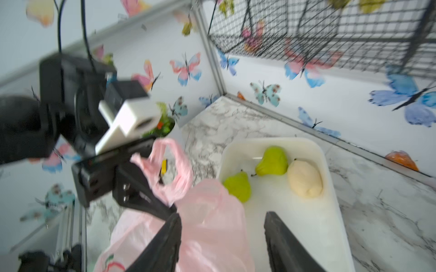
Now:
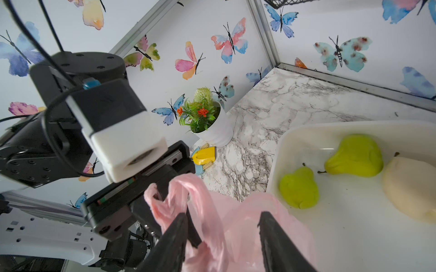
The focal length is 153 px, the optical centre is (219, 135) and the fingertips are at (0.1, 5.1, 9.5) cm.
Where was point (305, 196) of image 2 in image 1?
[241, 192]
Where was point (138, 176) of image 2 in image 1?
[123, 150]
